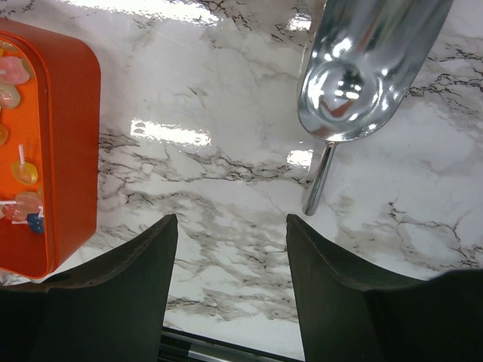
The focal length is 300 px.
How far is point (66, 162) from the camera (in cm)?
21.0
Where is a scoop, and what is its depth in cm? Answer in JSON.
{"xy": [373, 44], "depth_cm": 16.0}
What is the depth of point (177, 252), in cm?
28.0
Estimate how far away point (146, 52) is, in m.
0.210
